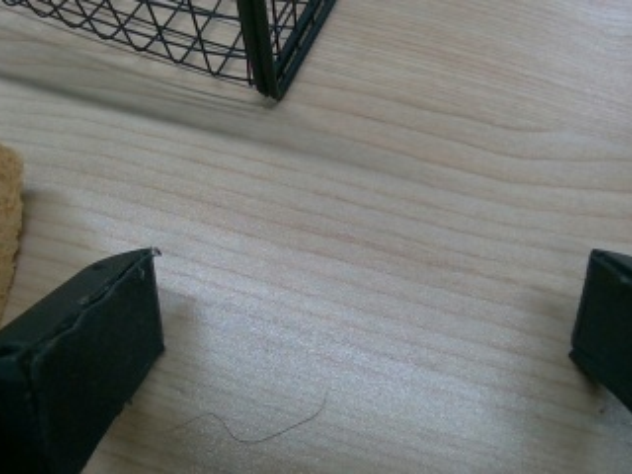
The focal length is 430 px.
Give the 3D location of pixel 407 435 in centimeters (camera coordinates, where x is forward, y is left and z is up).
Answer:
(8.6, -1.9, -4.0)

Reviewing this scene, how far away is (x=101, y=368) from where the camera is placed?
6.6 cm

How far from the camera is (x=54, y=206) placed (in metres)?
0.113

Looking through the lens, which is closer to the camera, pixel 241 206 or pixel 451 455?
pixel 451 455

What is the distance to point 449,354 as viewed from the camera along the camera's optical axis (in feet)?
0.305

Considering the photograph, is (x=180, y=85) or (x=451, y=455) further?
(x=180, y=85)

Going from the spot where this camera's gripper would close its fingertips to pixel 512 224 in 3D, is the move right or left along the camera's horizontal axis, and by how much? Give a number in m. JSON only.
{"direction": "right", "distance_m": 0.037}

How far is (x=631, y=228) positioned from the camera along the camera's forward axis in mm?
105

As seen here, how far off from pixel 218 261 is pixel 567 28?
5.32 inches

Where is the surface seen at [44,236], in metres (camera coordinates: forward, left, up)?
(0.110, 0.068, 0.000)

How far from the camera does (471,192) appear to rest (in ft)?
0.365

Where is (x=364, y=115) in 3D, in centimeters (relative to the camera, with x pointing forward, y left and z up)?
(12.4, -1.4, 3.5)

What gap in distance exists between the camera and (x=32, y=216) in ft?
0.368

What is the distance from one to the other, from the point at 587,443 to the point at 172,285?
3.74 inches

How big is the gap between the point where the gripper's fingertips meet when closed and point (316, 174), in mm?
26

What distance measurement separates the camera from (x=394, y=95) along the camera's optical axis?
0.127 meters

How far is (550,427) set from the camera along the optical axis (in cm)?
8.5

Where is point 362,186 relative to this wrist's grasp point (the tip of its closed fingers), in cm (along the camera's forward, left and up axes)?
(0.1, 0.0, 2.0)

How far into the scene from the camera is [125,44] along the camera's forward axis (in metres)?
0.141

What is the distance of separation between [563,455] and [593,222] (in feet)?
0.185

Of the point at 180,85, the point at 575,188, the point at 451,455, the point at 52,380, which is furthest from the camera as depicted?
the point at 180,85

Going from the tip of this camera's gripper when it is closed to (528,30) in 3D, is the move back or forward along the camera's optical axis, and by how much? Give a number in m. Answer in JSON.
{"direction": "forward", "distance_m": 0.027}

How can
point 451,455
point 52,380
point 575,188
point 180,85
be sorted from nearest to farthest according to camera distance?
1. point 52,380
2. point 451,455
3. point 575,188
4. point 180,85

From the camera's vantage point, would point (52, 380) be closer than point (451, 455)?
Yes

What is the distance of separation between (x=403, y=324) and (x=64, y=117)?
113 millimetres
